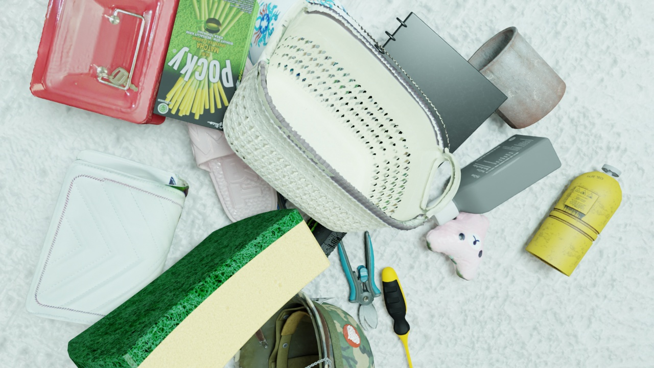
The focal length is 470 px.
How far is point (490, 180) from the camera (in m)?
0.621
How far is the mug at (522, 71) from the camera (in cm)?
63.0
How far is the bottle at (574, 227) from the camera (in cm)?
67.7
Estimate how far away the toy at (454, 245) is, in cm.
67.1
